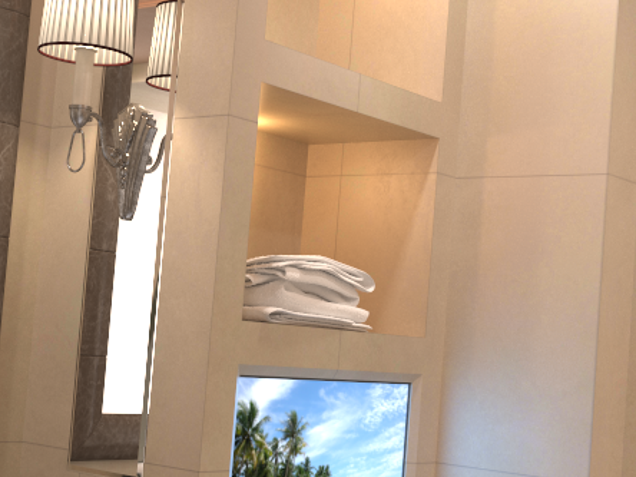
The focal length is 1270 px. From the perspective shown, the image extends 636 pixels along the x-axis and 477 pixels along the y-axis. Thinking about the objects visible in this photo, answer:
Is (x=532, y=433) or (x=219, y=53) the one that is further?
(x=532, y=433)

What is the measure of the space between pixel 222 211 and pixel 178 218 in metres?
0.11

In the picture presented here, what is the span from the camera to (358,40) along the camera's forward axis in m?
3.00

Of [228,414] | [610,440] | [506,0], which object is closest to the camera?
[228,414]

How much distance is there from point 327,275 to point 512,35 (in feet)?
2.38

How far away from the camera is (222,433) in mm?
2283

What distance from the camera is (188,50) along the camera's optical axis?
93.5 inches

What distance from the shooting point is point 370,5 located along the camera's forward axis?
299cm

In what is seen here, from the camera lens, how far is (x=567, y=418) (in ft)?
8.66

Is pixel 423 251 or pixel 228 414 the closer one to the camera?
pixel 228 414

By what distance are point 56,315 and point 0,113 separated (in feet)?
1.35

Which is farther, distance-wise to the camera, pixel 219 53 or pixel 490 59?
pixel 490 59

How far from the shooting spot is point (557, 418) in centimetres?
265

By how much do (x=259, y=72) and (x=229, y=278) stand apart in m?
0.39

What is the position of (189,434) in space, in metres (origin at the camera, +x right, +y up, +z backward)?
(-0.23, -0.35, -2.26)

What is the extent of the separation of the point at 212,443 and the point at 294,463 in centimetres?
26

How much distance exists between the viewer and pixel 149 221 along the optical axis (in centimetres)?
238

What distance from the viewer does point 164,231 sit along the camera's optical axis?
7.74 feet

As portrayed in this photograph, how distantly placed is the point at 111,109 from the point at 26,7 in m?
0.26

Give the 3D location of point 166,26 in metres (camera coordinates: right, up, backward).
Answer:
(-0.29, 0.40, -2.41)

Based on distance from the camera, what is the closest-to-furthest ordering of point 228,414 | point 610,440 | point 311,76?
point 228,414
point 311,76
point 610,440

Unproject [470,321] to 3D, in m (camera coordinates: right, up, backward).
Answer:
(0.34, -0.18, -2.81)

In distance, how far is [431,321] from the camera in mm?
2809
